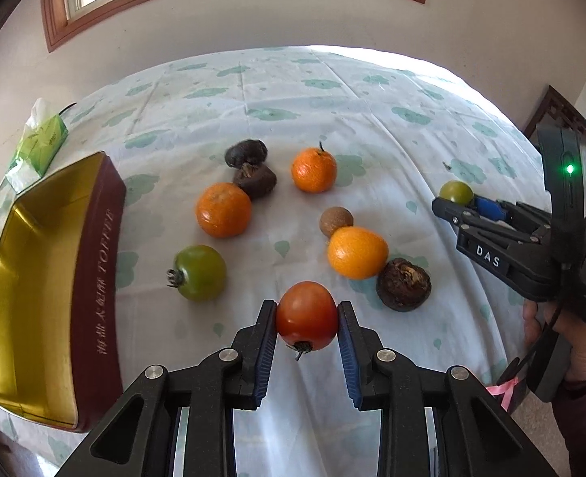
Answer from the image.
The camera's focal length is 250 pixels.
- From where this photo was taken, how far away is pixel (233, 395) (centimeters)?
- ~6.3 cm
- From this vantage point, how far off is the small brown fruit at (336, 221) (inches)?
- ~6.9 in
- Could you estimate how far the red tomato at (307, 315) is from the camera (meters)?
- ~0.103 m
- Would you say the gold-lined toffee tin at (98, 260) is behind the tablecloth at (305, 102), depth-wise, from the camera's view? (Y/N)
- N
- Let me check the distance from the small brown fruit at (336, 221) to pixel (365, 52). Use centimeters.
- ~59.0 cm
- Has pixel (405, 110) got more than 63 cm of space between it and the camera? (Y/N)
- N
